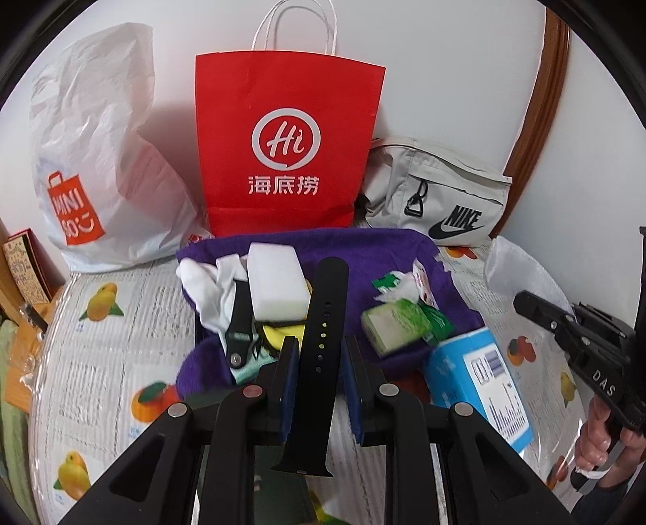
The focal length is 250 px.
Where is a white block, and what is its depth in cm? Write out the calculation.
Position in the image: (277, 281)
Edge pixels: (249, 285), (304, 278)
Span in the image = √((304 − 249)² + (285 − 278)²) = 55 px
Real span ≈ 5.4 cm
Depth = focal length × real span ÷ span in the image = 250 × 5.4 ÷ 55 = 24.5 cm
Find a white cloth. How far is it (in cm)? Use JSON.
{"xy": [209, 285], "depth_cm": 22.6}
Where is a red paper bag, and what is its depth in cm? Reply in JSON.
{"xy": [286, 122], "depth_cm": 25.2}
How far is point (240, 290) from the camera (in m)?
0.25
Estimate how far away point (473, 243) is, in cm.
44.8
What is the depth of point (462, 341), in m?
0.23
